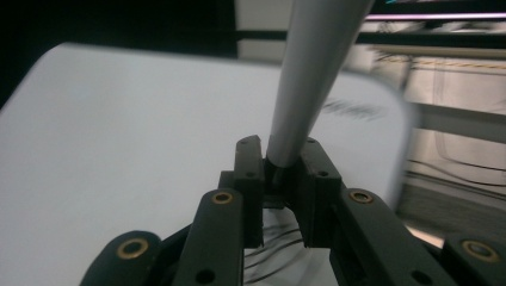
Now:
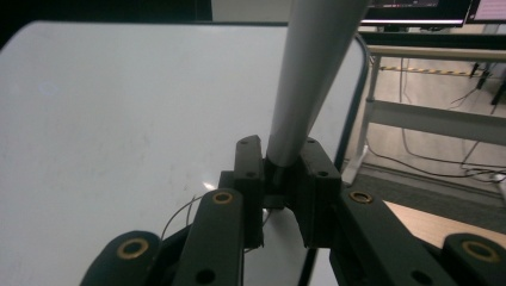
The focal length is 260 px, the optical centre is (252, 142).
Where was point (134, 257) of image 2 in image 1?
on the gripper
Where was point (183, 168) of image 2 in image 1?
hidden
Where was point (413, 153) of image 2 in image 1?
[450, 158]
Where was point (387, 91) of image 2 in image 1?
[421, 92]
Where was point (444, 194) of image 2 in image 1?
[484, 205]
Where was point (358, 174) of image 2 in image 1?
hidden
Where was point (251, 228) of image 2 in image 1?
on the gripper
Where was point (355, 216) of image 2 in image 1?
on the gripper
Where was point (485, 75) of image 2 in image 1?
out of view
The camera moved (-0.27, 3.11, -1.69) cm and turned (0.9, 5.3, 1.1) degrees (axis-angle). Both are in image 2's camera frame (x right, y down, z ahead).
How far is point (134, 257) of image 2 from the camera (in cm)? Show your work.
Same point in image 1: it moves with the camera, so can't triangulate
Estimated depth: about 5.3 cm
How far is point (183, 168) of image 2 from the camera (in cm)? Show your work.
Same point in image 1: hidden, so can't triangulate
Estimated depth: about 14.2 cm
